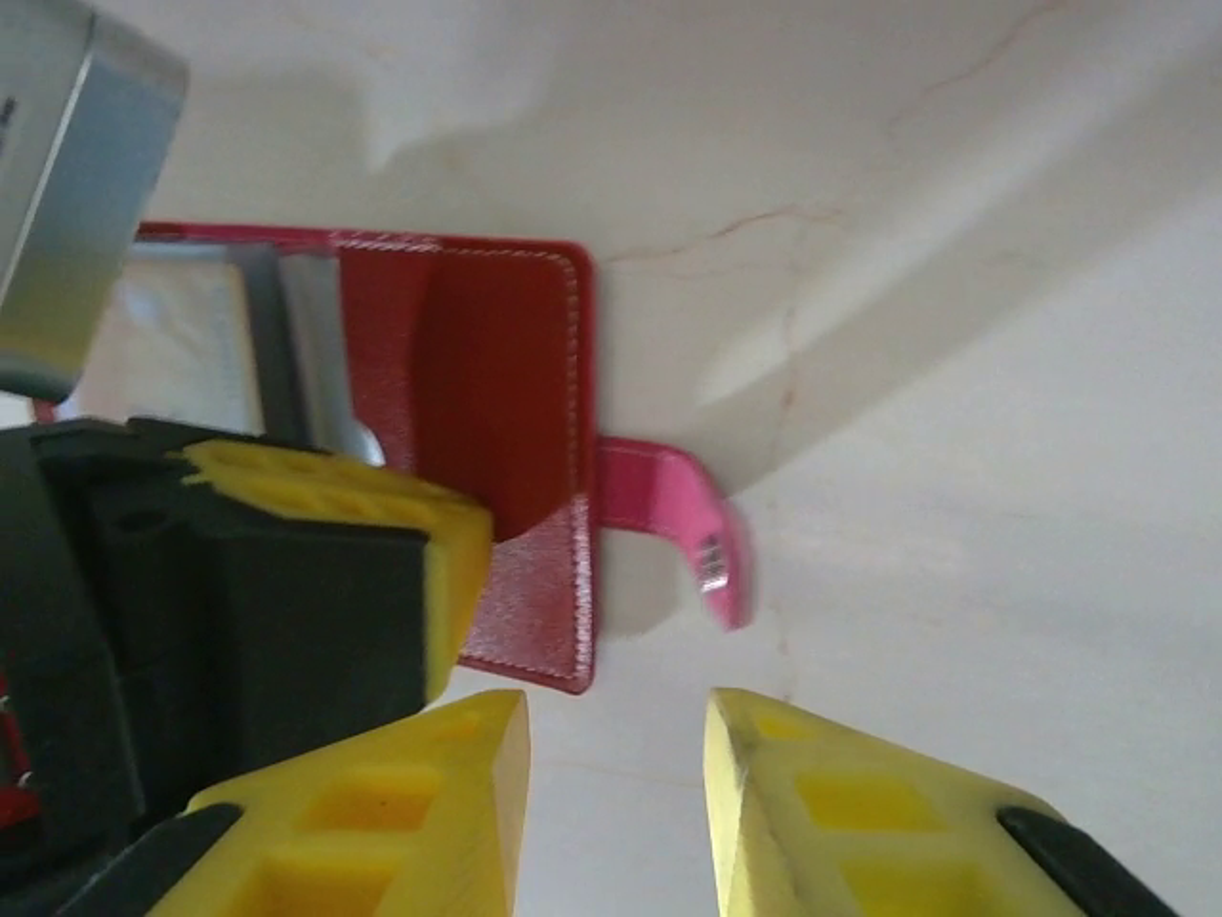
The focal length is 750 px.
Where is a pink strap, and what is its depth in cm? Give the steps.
Pixel: (673, 520)
Edges: (598, 449), (753, 579)
Span in pixels = sqrt((753 - 598)^2 + (579 - 449)^2) = 202 px
Real span: about 4.4 cm
Distance from the camera = focal length * real span / span in pixels = 750 * 4.4 / 202 = 16.3 cm
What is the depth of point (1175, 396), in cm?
12.7
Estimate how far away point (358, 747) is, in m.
0.07
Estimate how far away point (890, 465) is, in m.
0.14
